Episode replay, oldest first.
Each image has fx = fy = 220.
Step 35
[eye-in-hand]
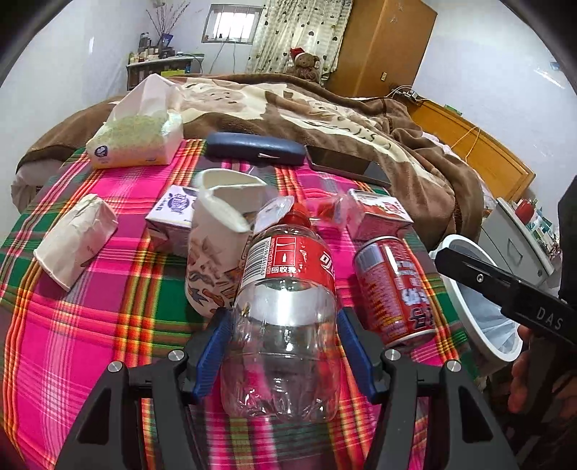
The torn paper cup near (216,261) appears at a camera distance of 11.4 cm.
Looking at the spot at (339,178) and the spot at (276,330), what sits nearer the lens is the spot at (276,330).
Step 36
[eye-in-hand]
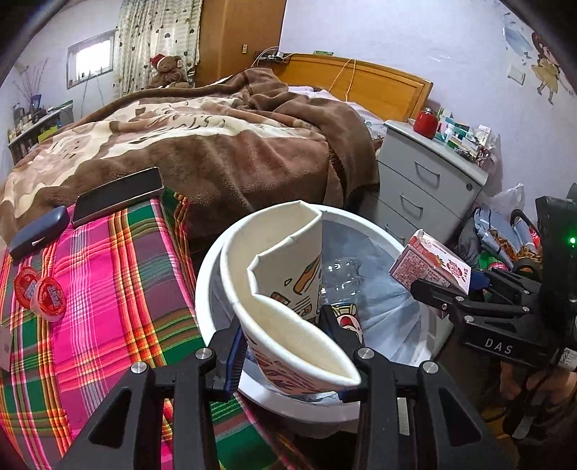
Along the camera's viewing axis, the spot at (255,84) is 100.6 cm out.
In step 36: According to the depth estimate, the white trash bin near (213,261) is 20.1 cm from the camera.
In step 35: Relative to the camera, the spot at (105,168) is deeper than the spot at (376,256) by 6.6 cm.
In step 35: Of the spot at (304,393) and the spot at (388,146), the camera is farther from the spot at (388,146).
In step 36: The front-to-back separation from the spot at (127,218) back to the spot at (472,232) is 18.3 cm.
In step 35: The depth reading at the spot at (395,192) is 59.5 cm.
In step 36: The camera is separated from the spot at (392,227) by 79.6 cm.
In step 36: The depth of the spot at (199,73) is 158.6 cm.
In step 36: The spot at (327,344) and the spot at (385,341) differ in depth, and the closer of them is the spot at (327,344).
